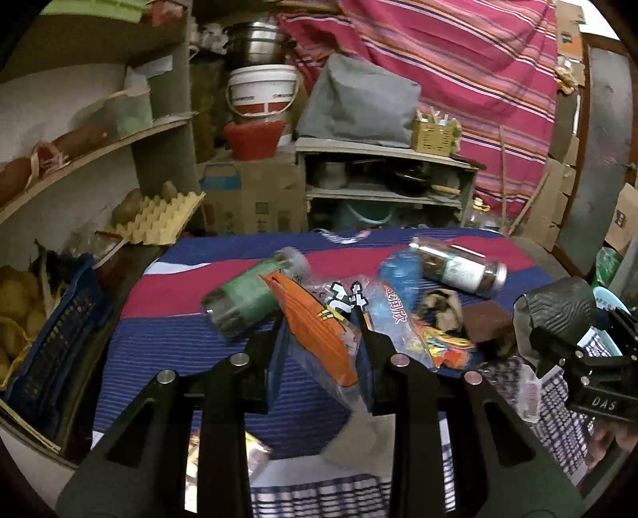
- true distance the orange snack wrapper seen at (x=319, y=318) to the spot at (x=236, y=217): 0.794 m
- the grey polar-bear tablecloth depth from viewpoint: not visible
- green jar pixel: (x=247, y=295)
